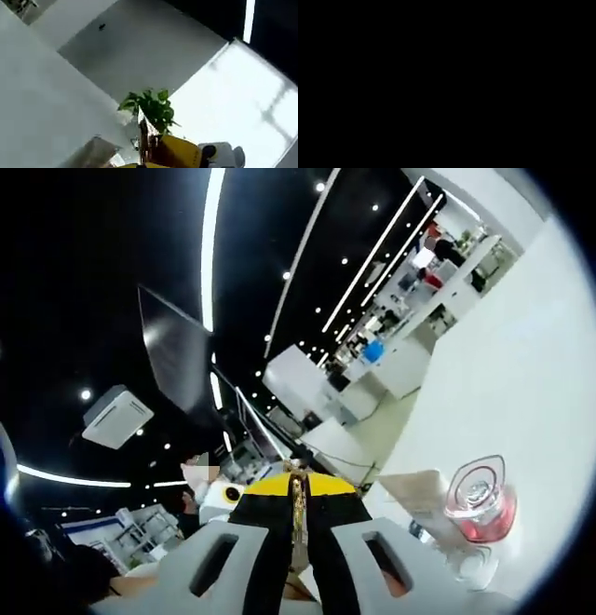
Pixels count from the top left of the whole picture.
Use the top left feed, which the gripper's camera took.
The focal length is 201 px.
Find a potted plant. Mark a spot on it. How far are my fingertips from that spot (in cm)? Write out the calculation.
Where the fingertips would meet: at (133, 148), depth ≈ 12.4 cm
Potted plant: at (150, 109), depth ≈ 122.7 cm
Forward = object depth − fingertip depth = 122.7 − 12.4 = 110.3 cm
Right of the fingertips ≈ 8.4 cm
Down from the fingertips ≈ 18.6 cm
Distance = √(forward² + right² + down²) = √(110.3² + 8.4² + 18.6²) = 112.2 cm
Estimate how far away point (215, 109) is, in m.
2.398
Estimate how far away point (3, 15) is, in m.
0.737
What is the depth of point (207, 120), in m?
2.363
